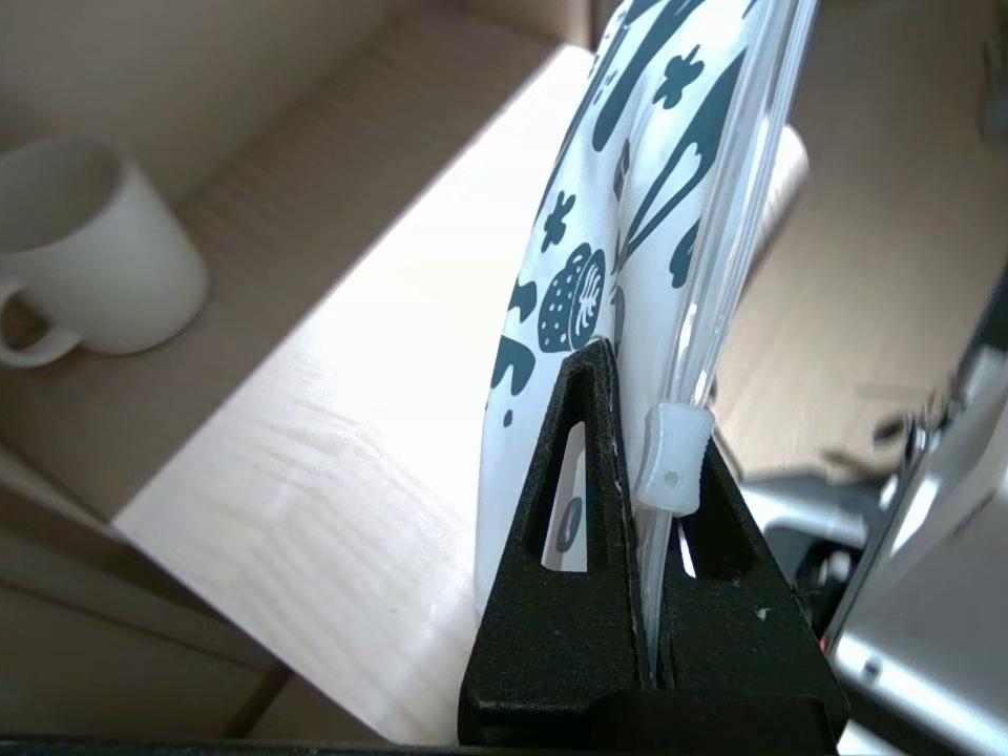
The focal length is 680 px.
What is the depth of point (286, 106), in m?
0.50
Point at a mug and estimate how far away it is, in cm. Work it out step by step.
Location: (82, 248)
Edges: (57, 137), (94, 351)
Span in pixels = sqrt((94 - 57)^2 + (351 - 137)^2) = 217 px
Actual span: about 11.7 cm
Depth = focal length * actual span / span in pixels = 680 * 11.7 / 217 = 36.7 cm
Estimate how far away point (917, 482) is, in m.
0.47
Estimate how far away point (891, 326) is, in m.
1.26
